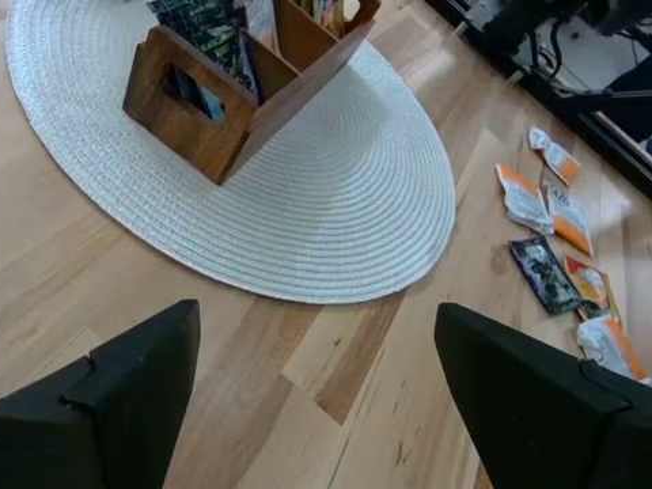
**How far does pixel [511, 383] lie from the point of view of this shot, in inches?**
Approx. 3.2 in

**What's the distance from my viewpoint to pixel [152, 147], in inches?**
Approx. 10.5 in

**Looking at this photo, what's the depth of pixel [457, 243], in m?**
Approx. 0.384 m

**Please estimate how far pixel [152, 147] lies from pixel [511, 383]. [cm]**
Approx. 24.8 cm

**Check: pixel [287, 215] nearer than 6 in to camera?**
No

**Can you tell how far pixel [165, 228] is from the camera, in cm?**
Approx. 24.2 cm

